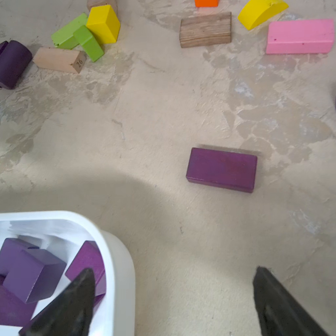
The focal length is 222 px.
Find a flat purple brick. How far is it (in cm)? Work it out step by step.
Position in the image: (221, 170)
Edges: (188, 163), (255, 174)
Apparent size = √((255 − 188)² + (174 − 163)²) = 68 px
True size ≈ 5.9 cm
Distance from the camera = focal length × true size / apparent size = 222 × 5.9 / 68 = 19.3 cm
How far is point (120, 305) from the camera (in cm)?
14.2
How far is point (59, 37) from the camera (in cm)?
31.4
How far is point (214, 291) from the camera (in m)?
0.180
